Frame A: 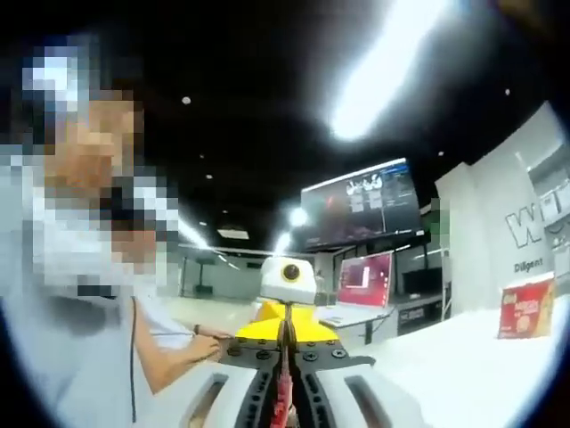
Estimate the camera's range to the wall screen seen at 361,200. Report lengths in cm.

80

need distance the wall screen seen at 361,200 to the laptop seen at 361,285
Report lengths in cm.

39

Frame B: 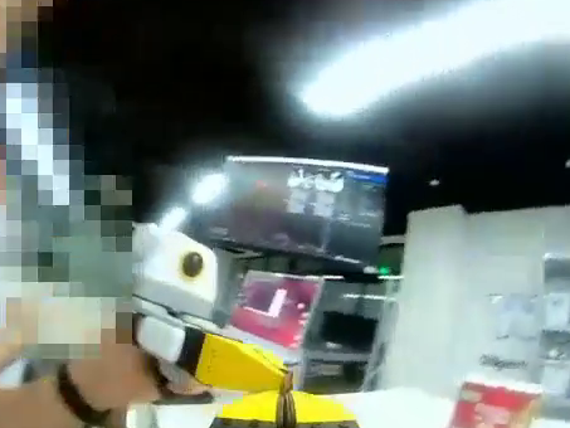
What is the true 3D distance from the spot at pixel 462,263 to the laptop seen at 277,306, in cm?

257

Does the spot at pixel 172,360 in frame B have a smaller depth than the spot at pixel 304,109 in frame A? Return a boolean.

true

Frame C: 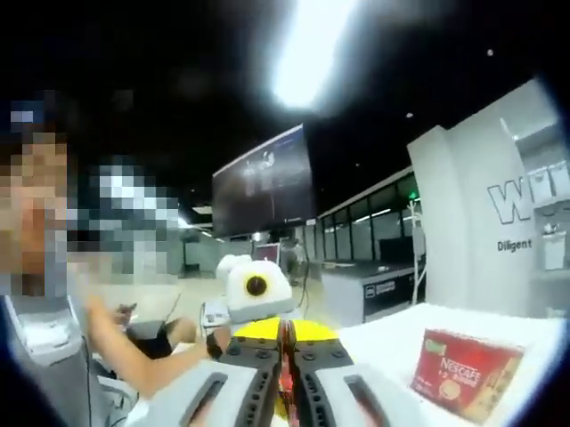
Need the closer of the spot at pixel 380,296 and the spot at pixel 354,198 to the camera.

spot at pixel 380,296

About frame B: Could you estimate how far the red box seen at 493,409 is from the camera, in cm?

35

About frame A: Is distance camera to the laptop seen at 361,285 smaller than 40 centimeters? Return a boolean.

false

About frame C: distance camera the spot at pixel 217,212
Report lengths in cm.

89

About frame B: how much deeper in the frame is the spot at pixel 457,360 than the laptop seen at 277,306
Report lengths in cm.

122

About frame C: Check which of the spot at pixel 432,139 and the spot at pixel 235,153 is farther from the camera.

spot at pixel 235,153

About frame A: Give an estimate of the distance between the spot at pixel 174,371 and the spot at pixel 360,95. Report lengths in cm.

208

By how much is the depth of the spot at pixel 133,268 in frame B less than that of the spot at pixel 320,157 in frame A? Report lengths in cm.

227

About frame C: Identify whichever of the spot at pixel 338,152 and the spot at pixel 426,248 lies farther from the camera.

spot at pixel 338,152

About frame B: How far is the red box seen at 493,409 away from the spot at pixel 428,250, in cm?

259

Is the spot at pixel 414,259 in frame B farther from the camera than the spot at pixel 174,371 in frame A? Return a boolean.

true

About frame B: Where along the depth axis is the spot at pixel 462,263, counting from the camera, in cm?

243

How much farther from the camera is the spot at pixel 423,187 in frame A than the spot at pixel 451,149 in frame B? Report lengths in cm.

53

